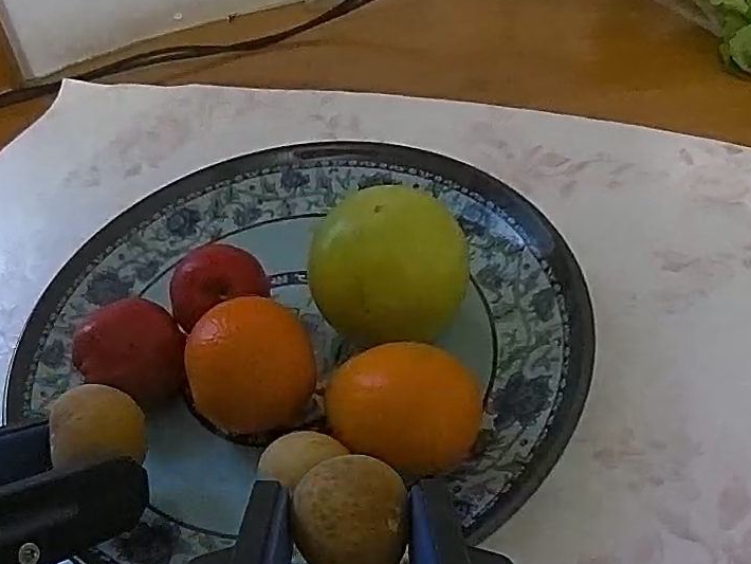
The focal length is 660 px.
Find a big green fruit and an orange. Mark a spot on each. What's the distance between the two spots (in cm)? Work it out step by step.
Big green fruit: pixel (390, 255), depth ~ 16.5 cm
Orange: pixel (402, 403), depth ~ 14.7 cm
Difference in the image plane ~ 3.5 cm
Depth difference = 16.5 - 14.7 = 1.8 cm
Distance = sqrt(difference in the image plane**2 + depth difference**2) = sqrt(3.5**2 + 1.8**2) = 3.9 cm
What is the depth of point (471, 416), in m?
0.149
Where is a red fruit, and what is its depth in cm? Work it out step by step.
Position in the image: (214, 274)
Edges: (171, 299), (257, 261)
Apparent span = sqrt((257 - 171)**2 + (299 - 261)**2) = 94 px
Actual span ~ 2.7 cm
Distance = focal length * actual span / apparent span = 660 * 2.7 / 94 = 19.0 cm
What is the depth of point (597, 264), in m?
0.209
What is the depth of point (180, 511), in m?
0.163
